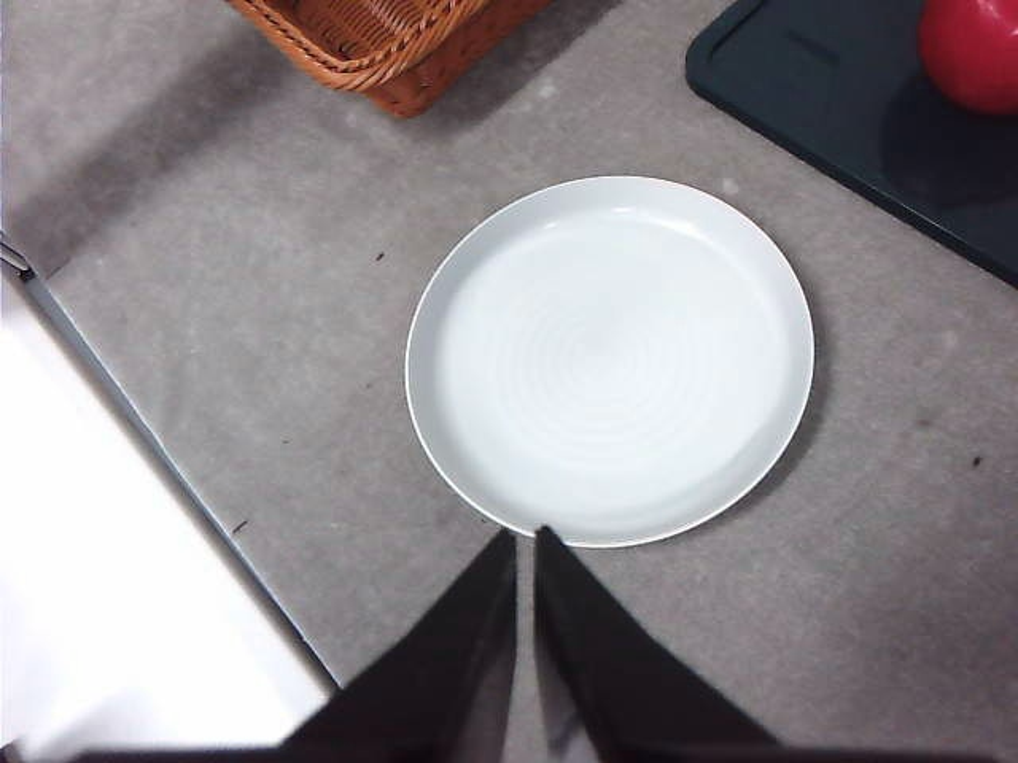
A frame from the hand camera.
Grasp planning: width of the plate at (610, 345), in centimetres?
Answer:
About 18.5 cm.
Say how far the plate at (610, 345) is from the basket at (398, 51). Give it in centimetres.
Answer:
About 18.6 cm.
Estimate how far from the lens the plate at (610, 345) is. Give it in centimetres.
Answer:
About 34.3 cm.
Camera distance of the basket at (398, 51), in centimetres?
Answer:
About 36.8 cm.
